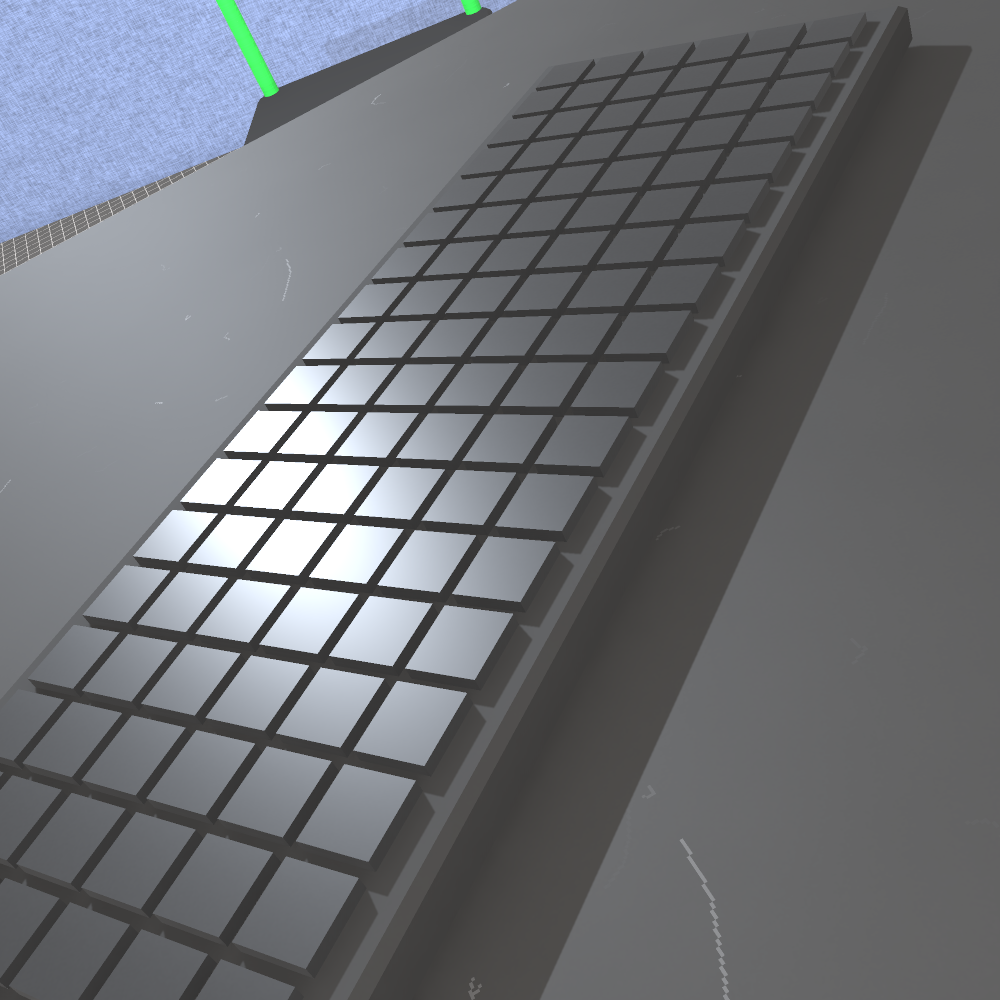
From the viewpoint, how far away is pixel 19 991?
0.672 ft

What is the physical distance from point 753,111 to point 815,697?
0.674ft

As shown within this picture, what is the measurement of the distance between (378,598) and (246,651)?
3.1cm

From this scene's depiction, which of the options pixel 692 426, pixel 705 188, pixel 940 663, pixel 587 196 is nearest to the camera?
pixel 940 663

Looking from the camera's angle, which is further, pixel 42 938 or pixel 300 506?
pixel 300 506

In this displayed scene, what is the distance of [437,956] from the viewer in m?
0.200

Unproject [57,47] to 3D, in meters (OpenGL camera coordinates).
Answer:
(-1.192, 1.219, -3.300)

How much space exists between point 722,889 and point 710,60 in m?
0.283

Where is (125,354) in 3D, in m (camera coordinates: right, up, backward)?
(-0.130, 0.051, -0.427)

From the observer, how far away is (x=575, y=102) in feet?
1.320

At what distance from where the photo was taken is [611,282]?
0.307 m

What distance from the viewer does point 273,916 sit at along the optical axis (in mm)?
196

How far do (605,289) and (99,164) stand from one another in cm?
352.7

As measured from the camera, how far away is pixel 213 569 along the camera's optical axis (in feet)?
0.914

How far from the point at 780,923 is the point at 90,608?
6.82 inches

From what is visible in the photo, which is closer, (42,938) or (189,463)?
(42,938)

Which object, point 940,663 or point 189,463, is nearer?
point 940,663

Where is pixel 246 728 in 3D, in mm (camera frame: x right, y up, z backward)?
(-48, -43, -233)

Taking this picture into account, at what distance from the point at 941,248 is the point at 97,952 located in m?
0.239

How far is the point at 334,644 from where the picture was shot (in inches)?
9.64

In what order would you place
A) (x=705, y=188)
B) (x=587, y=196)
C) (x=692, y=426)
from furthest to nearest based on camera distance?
(x=587, y=196) > (x=705, y=188) > (x=692, y=426)

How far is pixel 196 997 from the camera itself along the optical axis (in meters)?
0.194

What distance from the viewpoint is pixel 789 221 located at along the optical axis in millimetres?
306
